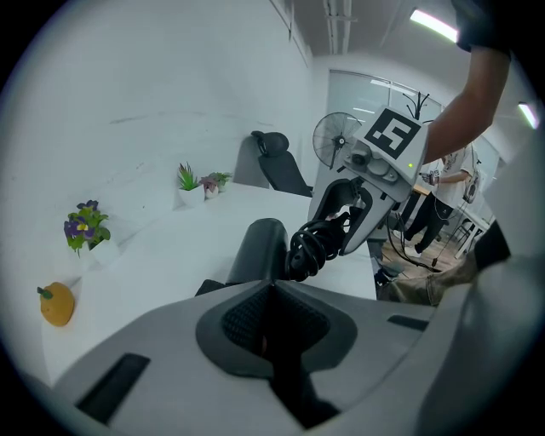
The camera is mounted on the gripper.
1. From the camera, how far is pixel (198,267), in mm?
Pixel (198,267) sits about 228 millimeters away.
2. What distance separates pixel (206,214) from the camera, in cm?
I'd say 38.6 centimeters.
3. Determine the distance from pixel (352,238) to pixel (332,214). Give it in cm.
Straight line: 6.5 centimeters.
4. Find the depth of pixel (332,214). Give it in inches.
8.0 inches from the camera.
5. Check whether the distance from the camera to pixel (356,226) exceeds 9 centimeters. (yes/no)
Yes
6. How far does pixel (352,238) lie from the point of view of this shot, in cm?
Depth: 14.7 centimeters.
